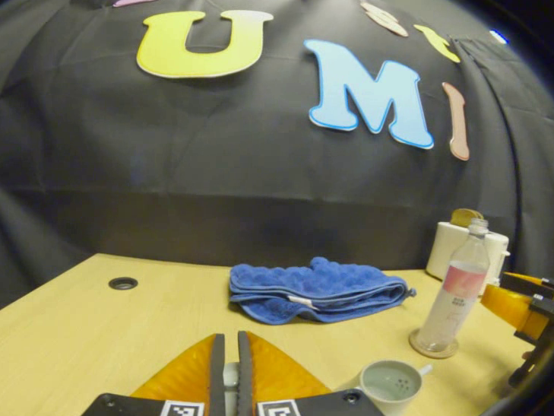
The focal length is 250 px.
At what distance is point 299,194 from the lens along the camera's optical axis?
51.9cm

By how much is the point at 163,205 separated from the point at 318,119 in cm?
40.3

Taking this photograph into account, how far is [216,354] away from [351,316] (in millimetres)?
316

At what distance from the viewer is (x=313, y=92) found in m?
0.509

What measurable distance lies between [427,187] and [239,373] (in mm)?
654

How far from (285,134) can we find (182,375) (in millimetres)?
506

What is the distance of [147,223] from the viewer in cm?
47.6

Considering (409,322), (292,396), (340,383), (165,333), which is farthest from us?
(409,322)

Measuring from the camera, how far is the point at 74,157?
395mm

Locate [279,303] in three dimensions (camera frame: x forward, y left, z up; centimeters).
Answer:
(33.8, -0.8, -16.1)

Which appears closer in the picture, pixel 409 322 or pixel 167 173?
pixel 409 322

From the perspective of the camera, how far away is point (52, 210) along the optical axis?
0.399 meters

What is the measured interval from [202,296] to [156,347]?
16.2cm

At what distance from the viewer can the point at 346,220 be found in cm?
54.3

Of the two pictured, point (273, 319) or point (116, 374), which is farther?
point (273, 319)

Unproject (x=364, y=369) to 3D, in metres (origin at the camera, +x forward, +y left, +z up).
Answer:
(0.144, -0.079, -0.140)

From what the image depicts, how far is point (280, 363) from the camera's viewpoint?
0.095 m

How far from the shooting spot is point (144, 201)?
464mm

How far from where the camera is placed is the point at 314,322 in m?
0.336

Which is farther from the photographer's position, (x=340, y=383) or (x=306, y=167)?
(x=306, y=167)

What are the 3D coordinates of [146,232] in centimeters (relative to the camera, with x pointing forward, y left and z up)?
(48.1, 28.8, -5.8)

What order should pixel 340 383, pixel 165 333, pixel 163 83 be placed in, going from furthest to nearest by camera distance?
pixel 163 83, pixel 165 333, pixel 340 383

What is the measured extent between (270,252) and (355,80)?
524 millimetres
